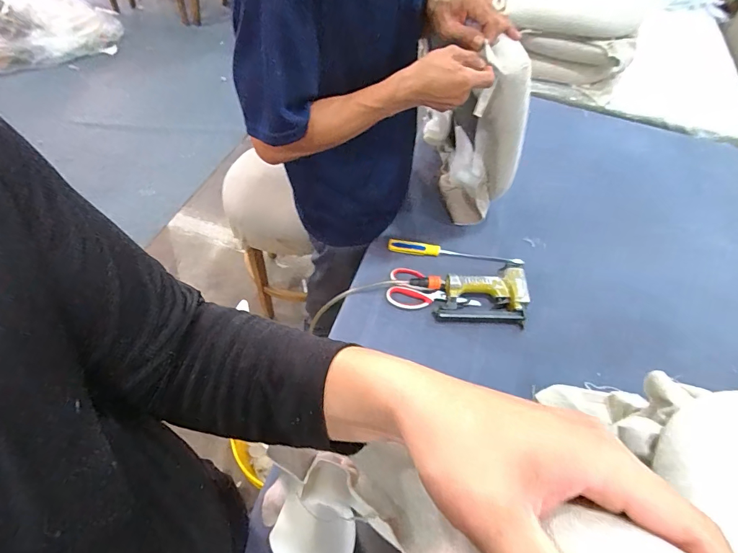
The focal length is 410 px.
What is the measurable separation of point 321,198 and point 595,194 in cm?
75.0

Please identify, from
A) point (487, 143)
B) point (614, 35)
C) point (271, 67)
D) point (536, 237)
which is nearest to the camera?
point (271, 67)

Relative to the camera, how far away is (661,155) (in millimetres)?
1156

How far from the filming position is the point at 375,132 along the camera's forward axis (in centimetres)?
72.7

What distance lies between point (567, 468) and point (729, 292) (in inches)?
38.26

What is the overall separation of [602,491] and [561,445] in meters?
0.023

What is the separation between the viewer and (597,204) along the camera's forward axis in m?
1.074

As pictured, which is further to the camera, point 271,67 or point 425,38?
point 425,38

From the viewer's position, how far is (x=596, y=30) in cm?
126.2

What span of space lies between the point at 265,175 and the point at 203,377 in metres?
0.968

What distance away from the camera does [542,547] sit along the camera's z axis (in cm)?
16.2

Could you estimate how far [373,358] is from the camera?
25.6 cm

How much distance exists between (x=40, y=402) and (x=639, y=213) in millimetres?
1227

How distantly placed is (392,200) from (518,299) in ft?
1.077

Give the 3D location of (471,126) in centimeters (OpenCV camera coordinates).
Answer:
(23.1, -33.8, 91.6)

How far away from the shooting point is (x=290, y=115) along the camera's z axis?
589 millimetres

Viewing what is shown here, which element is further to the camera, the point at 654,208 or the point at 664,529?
the point at 654,208

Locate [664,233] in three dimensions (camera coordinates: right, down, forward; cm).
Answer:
(72.9, -10.6, 100.6)

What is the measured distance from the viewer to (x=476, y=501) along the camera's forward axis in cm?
17.7

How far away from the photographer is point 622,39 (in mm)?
1267

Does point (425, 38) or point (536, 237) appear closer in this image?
point (425, 38)

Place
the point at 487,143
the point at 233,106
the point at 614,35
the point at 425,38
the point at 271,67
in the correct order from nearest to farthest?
the point at 271,67, the point at 425,38, the point at 487,143, the point at 614,35, the point at 233,106

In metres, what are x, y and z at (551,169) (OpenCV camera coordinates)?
(0.505, -0.297, 1.132)
